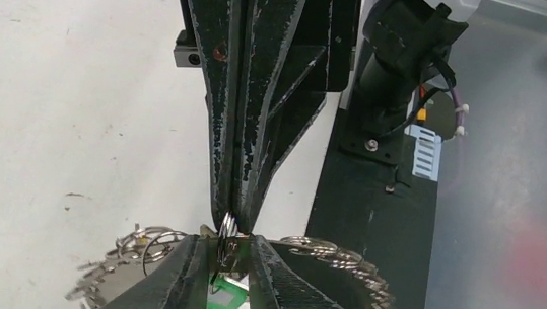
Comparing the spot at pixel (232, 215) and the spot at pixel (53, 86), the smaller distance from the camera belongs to the spot at pixel (232, 215).
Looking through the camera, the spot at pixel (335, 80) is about 0.184 metres away.
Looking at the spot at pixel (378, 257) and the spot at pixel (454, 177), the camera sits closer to the spot at pixel (378, 257).
